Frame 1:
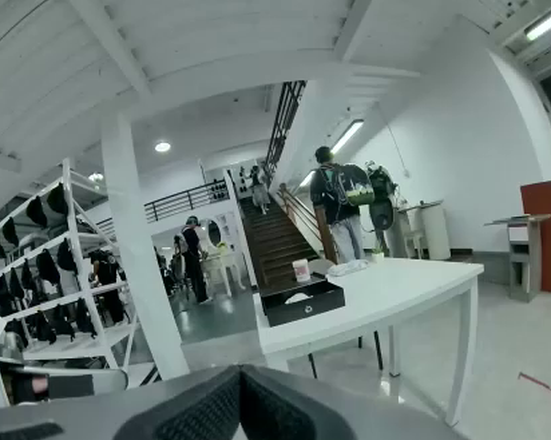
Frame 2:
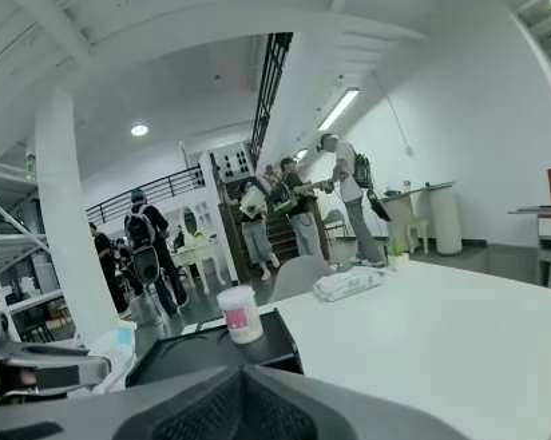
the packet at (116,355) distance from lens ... 0.4 feet
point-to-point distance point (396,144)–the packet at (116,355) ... 11.7 feet
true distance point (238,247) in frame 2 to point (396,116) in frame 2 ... 10.1 feet
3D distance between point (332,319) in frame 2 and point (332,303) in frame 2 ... 0.3 feet
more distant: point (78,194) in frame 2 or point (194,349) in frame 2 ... point (78,194) in frame 2
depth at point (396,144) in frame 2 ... 9.3 feet
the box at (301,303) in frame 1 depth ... 1.8 feet
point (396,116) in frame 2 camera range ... 8.8 feet
